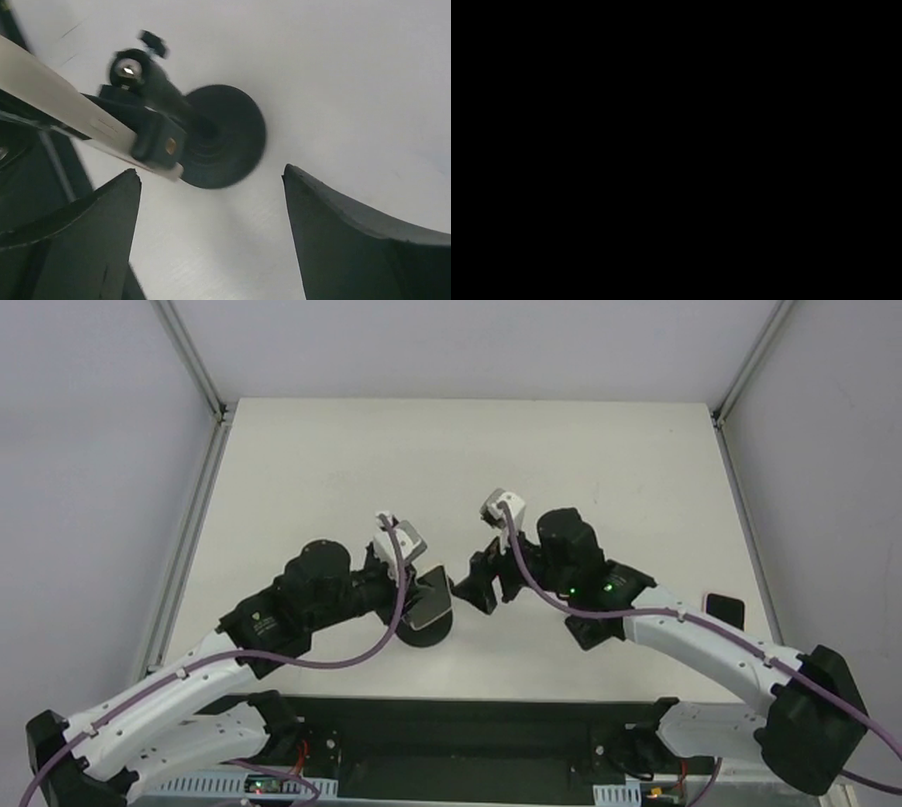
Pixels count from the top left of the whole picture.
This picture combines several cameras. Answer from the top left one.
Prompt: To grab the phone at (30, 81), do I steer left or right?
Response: My answer: left.

